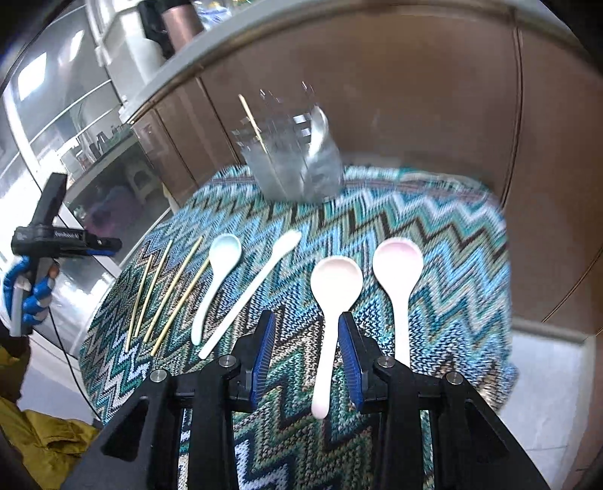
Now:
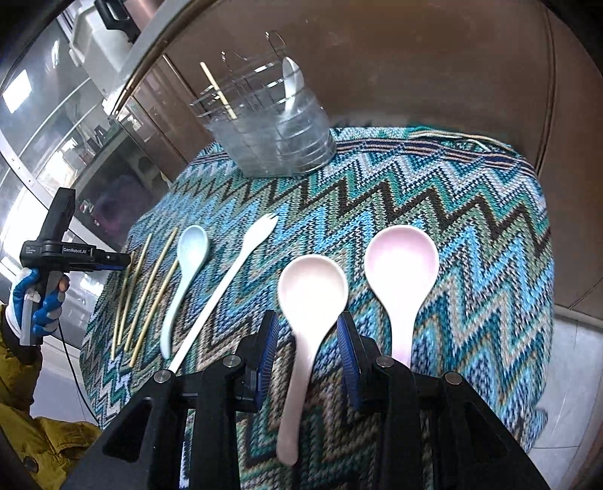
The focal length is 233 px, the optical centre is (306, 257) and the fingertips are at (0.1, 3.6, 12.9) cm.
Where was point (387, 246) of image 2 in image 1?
[388, 253]
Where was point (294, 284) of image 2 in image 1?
[323, 278]
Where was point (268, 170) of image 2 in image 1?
[288, 196]
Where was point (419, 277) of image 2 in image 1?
[411, 273]
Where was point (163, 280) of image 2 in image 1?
[190, 279]
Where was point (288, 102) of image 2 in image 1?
[316, 145]
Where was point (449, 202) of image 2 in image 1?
[429, 226]
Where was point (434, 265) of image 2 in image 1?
[421, 265]
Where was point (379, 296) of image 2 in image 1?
[383, 286]
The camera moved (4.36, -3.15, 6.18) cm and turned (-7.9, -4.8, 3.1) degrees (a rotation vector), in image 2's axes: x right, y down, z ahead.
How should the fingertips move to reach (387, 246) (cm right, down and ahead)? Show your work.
Same point in image 1: (388, 253)
Lens distortion: small
Without the rotation = (388, 253) rotated by (7.9, 4.8, -3.1) degrees = (411, 215)
Disparity in y = 215 - 246 = -31 px
Pixels from centre = 215 - 257 = -42 px
Depth = (focal length × move down - pixels from centre × move ahead) / disparity = (233 × (-3.15) - (-42) × 6.18) / (-31) = (-733.95 - (-259.56)) / (-31) = -474.39 / (-31) = 15.3 cm
Right of the camera ≈ 5.6 cm
Down from the camera ≈ -0.7 cm
From the fingertips = (right, down, depth) - fingertips = (5.6, -0.7, 15.3) - (0.1, 3.6, 12.9) = (5.5, -4.3, 2.4) cm
Between the fingers? no
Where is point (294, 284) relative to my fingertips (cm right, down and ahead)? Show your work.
Same point in image 1: (323, 278)
Lens distortion: small
Without the rotation = (323, 278) rotated by (7.9, 4.8, -3.1) degrees = (343, 244)
Disparity in x = 343 - 294 = 49 px
Pixels from centre = 343 - 306 = 37 px
Depth = (focal length × move right - pixels from centre × move ahead) / disparity = (233 × 4.36 - 37 × 6.18) / 49 = (1015.88 - 228.66) / 49 = 787.22 / 49 = 16.1 cm
Right of the camera = (x - centre x) × depth / focal length = (294 - 306) × 16.1 / 233 = -0.8 cm
Down from the camera = (y - centre y) × depth / focal length = (284 - 257) × 16.1 / 233 = 1.9 cm
From the fingertips = (right, down, depth) - fingertips = (-0.8, 1.9, 16.1) - (0.1, 3.6, 12.9) = (-0.9, -1.7, 3.2) cm
Between the fingers? no
